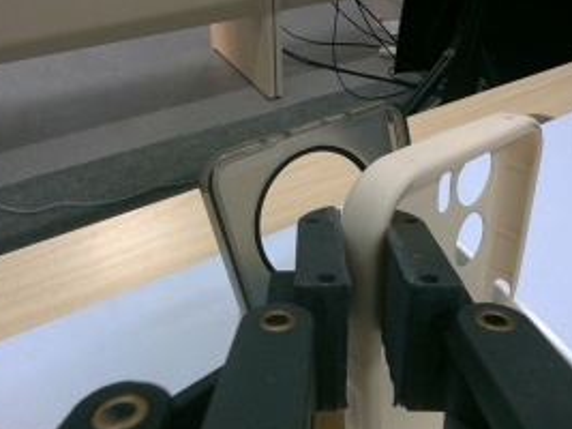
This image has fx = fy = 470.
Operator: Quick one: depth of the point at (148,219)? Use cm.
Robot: Roughly 38.1 cm
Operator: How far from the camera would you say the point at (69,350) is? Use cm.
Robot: Roughly 27.0 cm
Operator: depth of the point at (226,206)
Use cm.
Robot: Roughly 14.5 cm
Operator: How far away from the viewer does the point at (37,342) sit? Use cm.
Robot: Roughly 27.6 cm
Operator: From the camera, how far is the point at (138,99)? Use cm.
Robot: Roughly 187.2 cm
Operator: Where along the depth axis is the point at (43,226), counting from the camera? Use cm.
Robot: Roughly 136.3 cm
